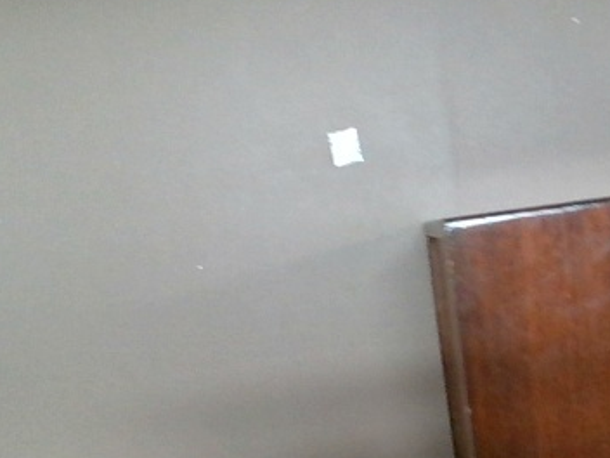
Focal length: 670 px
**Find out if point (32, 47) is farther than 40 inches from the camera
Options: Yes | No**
No

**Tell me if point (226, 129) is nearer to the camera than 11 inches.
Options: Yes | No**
No

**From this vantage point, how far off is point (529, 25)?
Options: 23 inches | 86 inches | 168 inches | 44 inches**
23 inches

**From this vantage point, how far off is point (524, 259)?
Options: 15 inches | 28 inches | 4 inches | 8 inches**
15 inches

